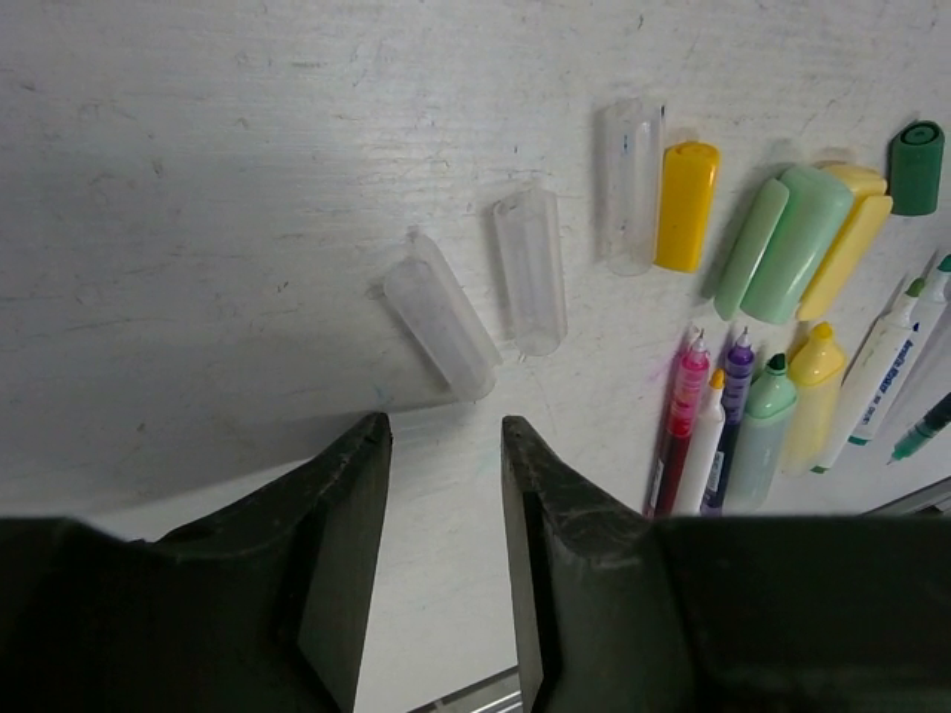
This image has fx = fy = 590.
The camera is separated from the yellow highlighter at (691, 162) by 136 millimetres.
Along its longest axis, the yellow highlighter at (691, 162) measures 32 millimetres.
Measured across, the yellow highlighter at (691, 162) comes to 12 millimetres.
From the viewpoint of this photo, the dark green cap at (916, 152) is 173 millimetres away.
